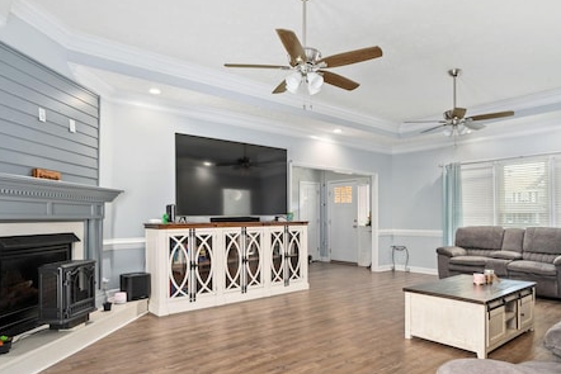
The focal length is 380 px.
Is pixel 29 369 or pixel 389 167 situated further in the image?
pixel 389 167

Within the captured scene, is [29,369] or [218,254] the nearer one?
[29,369]

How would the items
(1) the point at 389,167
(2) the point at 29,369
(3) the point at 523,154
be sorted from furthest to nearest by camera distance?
1. (1) the point at 389,167
2. (3) the point at 523,154
3. (2) the point at 29,369

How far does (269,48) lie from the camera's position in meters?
4.12

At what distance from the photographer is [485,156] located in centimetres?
677

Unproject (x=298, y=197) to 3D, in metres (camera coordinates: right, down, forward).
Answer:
(0.47, 0.28, 9.53)

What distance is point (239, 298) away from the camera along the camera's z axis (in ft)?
16.3

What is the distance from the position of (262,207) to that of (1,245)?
3384 millimetres

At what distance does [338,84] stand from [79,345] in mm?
3238

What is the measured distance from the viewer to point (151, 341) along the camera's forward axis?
3.44m

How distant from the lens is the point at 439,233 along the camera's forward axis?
23.9 feet

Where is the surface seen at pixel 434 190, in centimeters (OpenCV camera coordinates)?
(306, 9, 745)

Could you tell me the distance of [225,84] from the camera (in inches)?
193

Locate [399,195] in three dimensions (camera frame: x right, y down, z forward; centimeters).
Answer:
(254, 21, 804)

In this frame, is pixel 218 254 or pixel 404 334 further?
pixel 218 254

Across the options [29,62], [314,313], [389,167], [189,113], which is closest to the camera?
[29,62]

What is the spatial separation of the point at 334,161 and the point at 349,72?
98.0 inches

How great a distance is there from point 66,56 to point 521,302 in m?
4.96

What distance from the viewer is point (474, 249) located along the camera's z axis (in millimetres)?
6353

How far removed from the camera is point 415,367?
2775mm

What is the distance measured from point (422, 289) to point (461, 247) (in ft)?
11.8

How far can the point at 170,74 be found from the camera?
450cm

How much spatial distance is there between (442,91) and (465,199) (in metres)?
2.52
